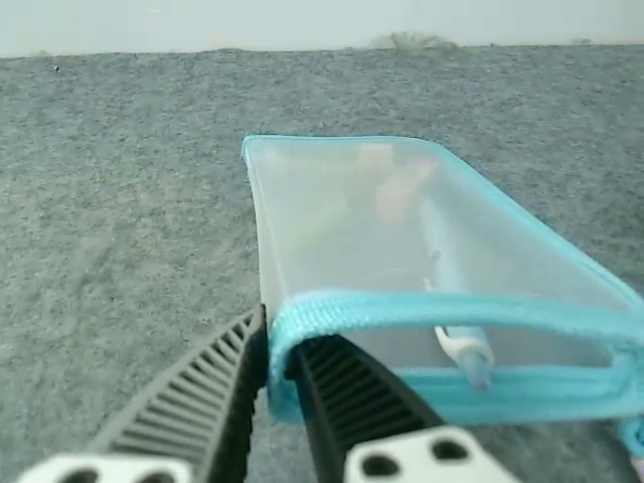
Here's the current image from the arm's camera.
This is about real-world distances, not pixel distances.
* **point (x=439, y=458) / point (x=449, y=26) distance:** 397 millimeters.
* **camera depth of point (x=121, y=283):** 246 millimeters.
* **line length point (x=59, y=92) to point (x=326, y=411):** 396 millimeters.
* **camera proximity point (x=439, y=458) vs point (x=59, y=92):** Point (x=439, y=458).
